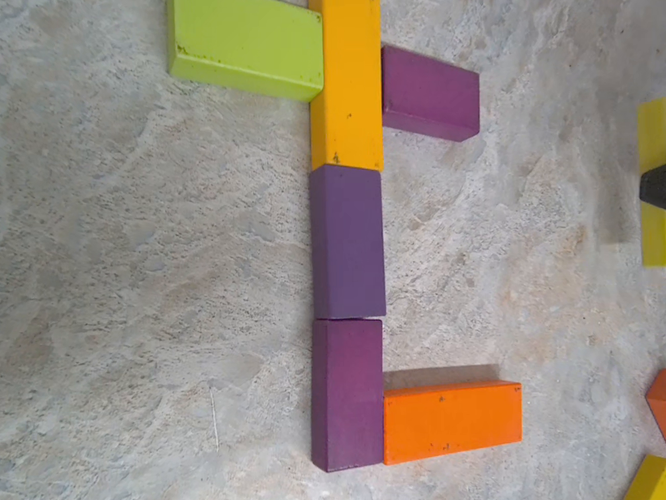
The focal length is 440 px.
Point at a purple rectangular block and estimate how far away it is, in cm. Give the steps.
Location: (347, 234)
Opposite edges: (312, 242), (383, 239)
Span in the image = √((383 - 312)² + (242 - 239)²) = 71 px
Real span ≈ 3.1 cm
Depth = focal length · real span / span in the image = 440 · 3.1 / 71 = 19.2 cm
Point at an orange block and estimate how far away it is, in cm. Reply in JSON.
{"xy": [444, 418], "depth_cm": 20.6}
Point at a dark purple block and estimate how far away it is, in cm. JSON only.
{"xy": [431, 93], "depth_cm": 20.6}
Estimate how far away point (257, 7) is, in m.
0.169
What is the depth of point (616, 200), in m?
0.290
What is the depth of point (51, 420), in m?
0.148
